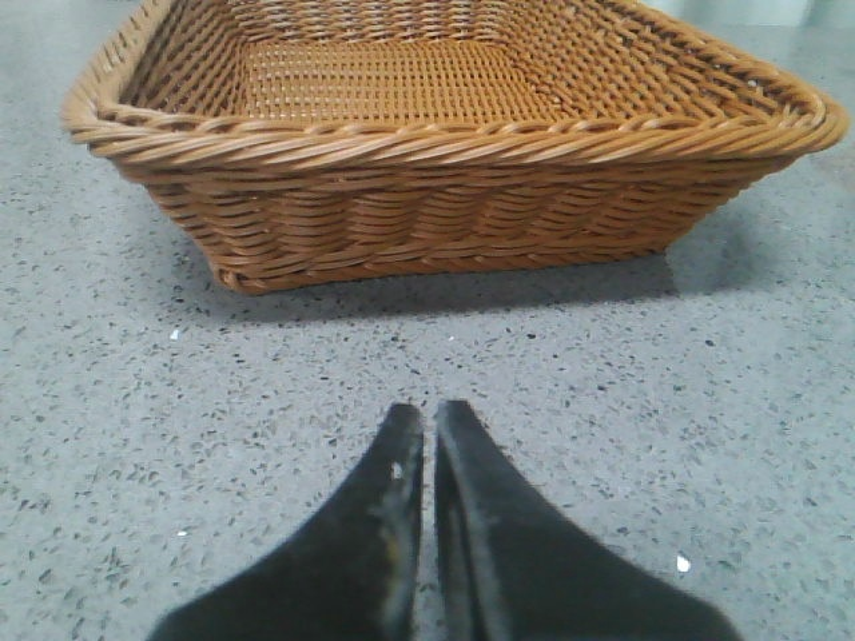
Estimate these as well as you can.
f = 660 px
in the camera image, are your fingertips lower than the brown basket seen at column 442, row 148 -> Yes.
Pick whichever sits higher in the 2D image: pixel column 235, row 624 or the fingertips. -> The fingertips are higher in the 2D image.
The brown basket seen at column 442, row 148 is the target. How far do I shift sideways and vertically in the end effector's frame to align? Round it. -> Right 1 centimetre, then up 5 centimetres.
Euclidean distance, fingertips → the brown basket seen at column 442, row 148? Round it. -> Roughly 9 centimetres.
